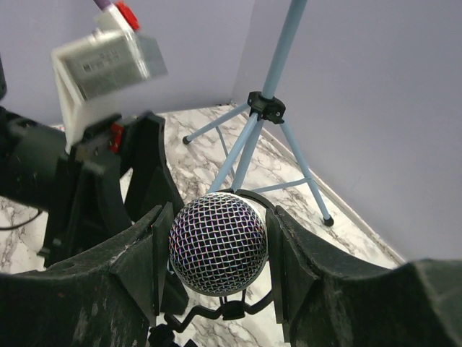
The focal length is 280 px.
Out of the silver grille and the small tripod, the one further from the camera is the small tripod.
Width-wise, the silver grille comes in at 5 centimetres.
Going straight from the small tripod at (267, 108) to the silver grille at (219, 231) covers 32 centimetres.
